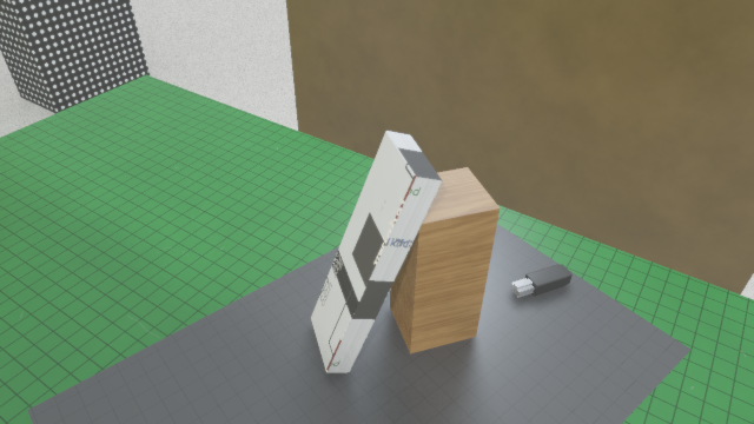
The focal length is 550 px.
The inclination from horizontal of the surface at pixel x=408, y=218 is 90 deg.
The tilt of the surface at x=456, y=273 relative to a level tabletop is 90 deg.
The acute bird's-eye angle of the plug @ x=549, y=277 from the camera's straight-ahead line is 67 deg.
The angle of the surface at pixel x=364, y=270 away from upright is 20 deg.
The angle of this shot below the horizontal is 39 deg.
